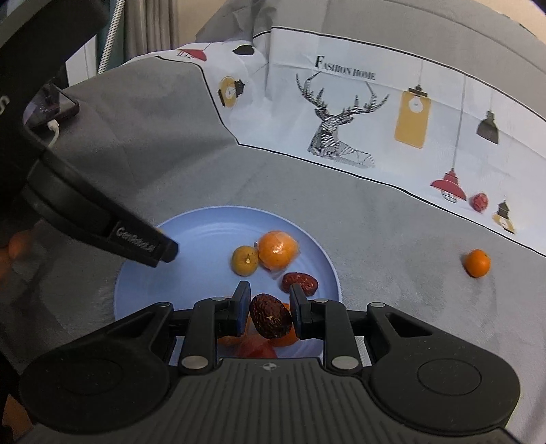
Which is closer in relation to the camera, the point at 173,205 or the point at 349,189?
the point at 173,205

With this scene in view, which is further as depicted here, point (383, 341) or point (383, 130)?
point (383, 130)

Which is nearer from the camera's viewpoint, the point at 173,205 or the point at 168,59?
the point at 173,205

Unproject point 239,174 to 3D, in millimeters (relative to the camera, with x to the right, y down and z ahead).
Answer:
(-48, -82, 375)

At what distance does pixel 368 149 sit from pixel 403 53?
9.08 inches

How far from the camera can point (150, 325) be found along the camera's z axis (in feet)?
0.241

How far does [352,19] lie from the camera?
0.382 meters

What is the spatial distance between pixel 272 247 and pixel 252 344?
0.304 feet

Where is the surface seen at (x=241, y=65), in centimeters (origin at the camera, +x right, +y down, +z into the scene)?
(-6.0, -32.7, 43.6)

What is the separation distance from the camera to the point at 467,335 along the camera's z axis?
0.194m

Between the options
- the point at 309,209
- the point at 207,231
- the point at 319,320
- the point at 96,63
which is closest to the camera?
the point at 319,320

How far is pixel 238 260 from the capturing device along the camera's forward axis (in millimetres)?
234

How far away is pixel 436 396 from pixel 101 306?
25.0cm

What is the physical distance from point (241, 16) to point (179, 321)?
29.78 inches

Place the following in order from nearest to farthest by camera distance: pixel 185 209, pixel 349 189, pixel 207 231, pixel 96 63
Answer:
1. pixel 207 231
2. pixel 185 209
3. pixel 349 189
4. pixel 96 63

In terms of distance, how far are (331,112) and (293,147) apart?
0.115m

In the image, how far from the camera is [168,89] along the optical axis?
30.4cm

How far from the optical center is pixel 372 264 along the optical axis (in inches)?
10.57

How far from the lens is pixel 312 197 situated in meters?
0.349

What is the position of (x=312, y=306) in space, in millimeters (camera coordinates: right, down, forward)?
(17, 33, 104)

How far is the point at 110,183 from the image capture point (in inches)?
10.36

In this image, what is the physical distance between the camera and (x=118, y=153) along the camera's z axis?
25.1 centimetres

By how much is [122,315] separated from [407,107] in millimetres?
543
